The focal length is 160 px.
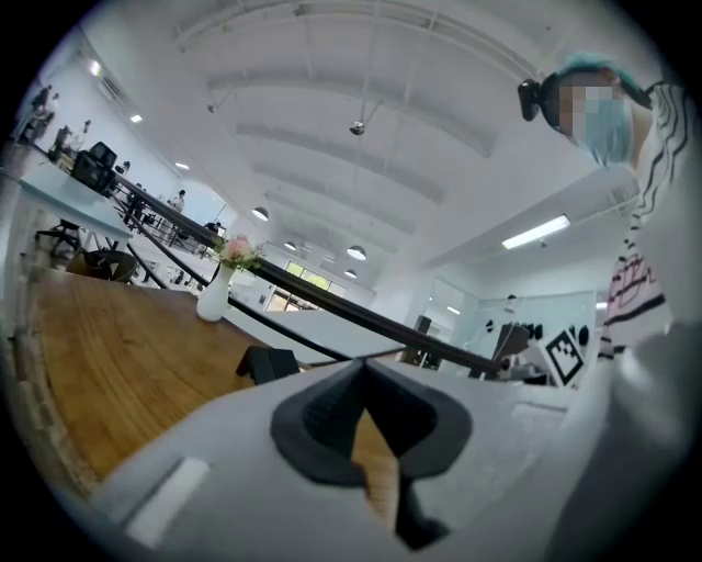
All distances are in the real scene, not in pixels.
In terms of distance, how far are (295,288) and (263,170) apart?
19.168ft

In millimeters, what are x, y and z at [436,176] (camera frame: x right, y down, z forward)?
(1626, -2158, 2896)

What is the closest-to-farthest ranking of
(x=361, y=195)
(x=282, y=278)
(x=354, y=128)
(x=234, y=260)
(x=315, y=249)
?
(x=234, y=260) < (x=282, y=278) < (x=354, y=128) < (x=361, y=195) < (x=315, y=249)

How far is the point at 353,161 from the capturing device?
3378 mm

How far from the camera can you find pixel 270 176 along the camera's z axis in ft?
15.006

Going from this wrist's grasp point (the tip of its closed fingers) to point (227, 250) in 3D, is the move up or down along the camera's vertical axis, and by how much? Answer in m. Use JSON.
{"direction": "up", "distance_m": 0.156}

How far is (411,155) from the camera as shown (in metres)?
2.700

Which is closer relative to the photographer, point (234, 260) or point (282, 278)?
point (234, 260)

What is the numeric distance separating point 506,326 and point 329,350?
1335 mm

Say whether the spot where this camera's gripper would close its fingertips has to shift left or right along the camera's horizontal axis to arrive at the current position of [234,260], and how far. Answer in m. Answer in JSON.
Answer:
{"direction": "left", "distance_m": 0.436}

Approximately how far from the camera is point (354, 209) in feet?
15.752

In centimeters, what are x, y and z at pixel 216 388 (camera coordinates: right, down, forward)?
(-32.8, 25.1, 27.9)

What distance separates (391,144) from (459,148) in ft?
4.151

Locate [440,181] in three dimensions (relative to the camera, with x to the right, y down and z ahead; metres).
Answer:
(1.750, -2.086, 2.968)

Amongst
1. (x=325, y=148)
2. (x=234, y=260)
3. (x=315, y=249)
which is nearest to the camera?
(x=234, y=260)

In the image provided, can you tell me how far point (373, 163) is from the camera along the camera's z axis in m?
3.245

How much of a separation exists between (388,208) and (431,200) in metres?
1.162

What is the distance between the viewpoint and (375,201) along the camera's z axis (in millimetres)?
4224

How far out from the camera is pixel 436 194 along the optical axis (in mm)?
3323

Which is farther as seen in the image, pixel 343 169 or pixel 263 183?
pixel 263 183

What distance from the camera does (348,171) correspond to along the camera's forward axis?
3.693 meters

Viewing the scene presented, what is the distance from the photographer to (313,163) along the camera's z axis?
12.290 ft

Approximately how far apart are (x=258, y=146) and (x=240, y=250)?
5.276 m

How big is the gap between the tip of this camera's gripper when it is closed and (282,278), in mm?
692

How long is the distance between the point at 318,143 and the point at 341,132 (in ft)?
2.448

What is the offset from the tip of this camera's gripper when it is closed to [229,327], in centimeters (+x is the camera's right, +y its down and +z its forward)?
(-55.2, 14.7, 48.7)

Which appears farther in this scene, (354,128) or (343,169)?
(343,169)
